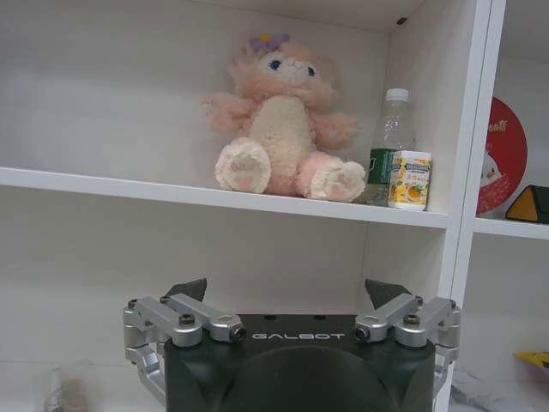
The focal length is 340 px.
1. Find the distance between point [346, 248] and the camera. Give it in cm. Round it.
Looks like 66 centimeters.
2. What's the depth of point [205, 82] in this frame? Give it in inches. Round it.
That's 24 inches.
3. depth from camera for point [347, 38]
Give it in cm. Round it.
About 62 centimeters from the camera.
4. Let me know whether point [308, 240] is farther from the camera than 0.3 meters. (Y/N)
Y
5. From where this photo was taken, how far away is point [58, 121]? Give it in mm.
It's about 577 millimeters away.
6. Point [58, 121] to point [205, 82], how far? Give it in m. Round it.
The distance is about 0.26 meters.
